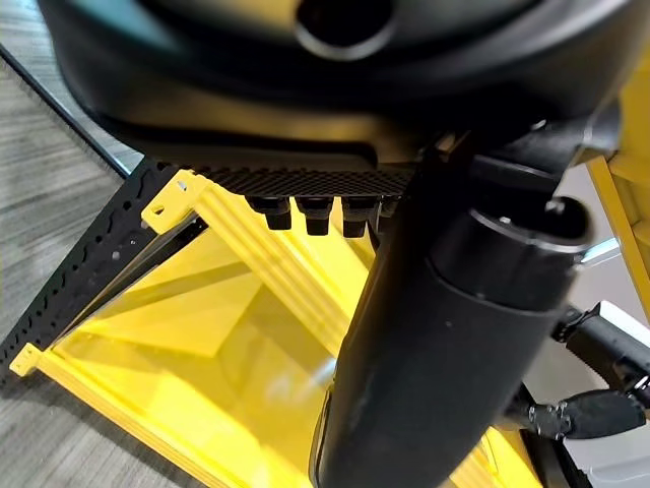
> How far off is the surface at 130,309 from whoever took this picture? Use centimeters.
Roughly 50.8 centimeters.
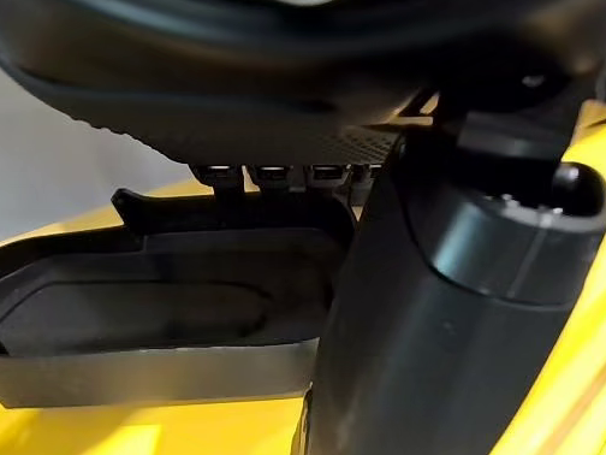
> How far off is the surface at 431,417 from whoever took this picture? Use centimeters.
Roughly 6.7 centimeters.
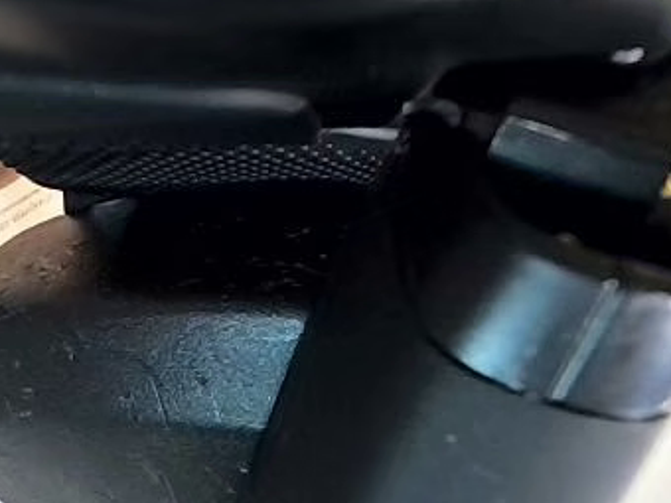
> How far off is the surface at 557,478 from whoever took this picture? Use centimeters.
Roughly 6.3 centimeters.
